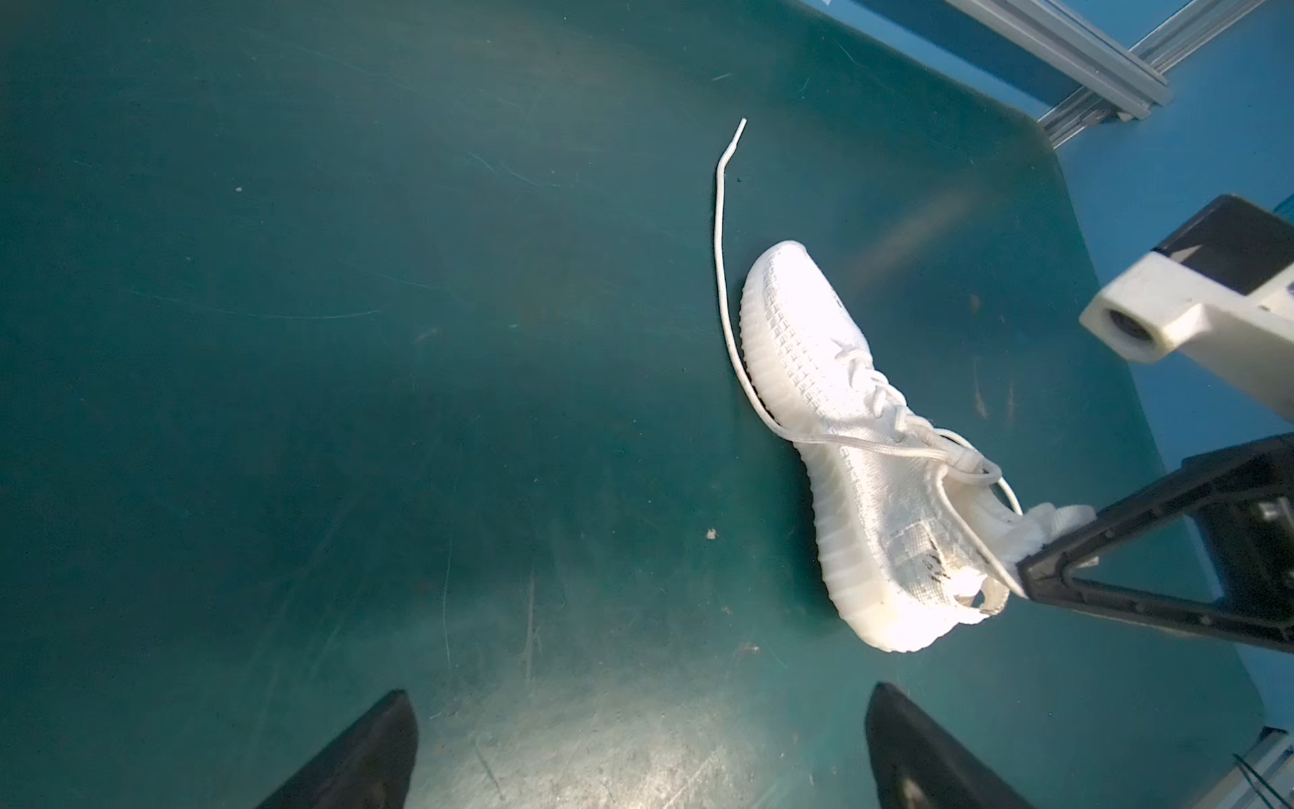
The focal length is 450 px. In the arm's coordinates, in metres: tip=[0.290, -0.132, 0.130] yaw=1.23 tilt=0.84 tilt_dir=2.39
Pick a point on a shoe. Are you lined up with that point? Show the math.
Shoe: pixel (827, 419)
Going straight down, the gripper lands at: (521, 643)
Offset right in the image ≈ 0.153 m
Offset up in the image ≈ 0.103 m
Image right, in the arm's axes = (cos(yaw), sin(yaw)) = (cos(1.23), sin(1.23)) = (0.334, 0.942)
Image up, in the arm's axes = (-sin(yaw), cos(yaw)) = (-0.942, 0.334)
Move = offset right × image right + offset up × image up = 0.153 × (0.334, 0.942) + 0.103 × (-0.942, 0.334) = (-0.046, 0.179) m
Target = tip + move = (0.290, -0.132) + (-0.046, 0.179) = (0.244, 0.047) m
Length of the move = √((-0.046)² + 0.179²) = 0.185 m
Lined up (within 0.02 m)? 0.185 ≥ 0.02, so no
